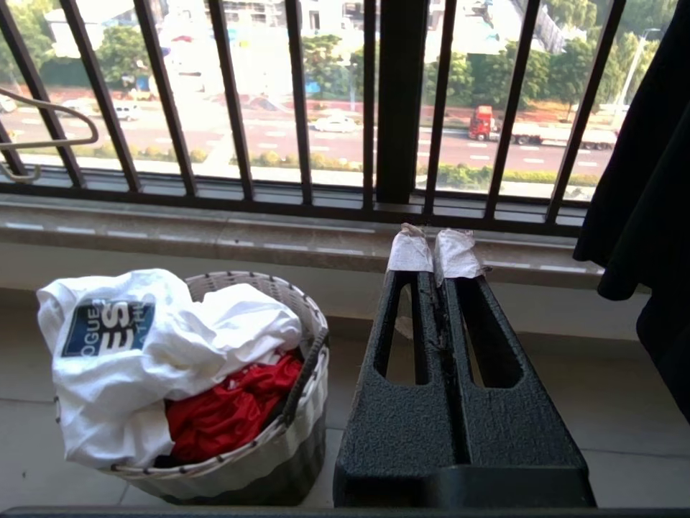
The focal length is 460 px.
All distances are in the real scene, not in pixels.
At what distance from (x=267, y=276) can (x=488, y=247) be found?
44.7 centimetres

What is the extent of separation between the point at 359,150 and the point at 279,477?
0.617 metres

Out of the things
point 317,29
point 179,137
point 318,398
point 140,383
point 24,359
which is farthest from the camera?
point 24,359

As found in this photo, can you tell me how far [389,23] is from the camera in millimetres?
763

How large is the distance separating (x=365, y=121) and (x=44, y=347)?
90.5 centimetres

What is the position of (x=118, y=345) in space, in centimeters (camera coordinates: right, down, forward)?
(-30.2, 11.6, 66.5)

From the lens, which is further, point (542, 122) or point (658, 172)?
point (542, 122)

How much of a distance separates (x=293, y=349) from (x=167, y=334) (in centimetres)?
19.8

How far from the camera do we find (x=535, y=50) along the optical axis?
74.7cm

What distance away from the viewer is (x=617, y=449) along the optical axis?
892 mm

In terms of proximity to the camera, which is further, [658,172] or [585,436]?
[585,436]

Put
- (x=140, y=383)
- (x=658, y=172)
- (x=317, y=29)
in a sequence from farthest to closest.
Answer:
(x=317, y=29), (x=140, y=383), (x=658, y=172)

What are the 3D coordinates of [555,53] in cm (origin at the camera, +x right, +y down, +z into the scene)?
(34.8, -34.0, 74.7)

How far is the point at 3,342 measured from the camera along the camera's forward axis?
1.165 metres

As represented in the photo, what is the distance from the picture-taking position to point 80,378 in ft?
2.024

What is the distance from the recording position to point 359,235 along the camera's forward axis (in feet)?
3.259

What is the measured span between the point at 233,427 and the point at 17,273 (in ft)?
2.781

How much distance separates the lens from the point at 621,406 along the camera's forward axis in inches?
37.58

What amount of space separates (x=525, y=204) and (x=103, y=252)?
0.905 metres

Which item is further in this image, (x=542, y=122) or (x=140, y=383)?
(x=542, y=122)

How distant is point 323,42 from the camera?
0.824 metres

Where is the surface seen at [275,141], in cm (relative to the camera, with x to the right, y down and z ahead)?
(-13.7, -23.6, 96.3)

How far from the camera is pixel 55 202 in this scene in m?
1.104
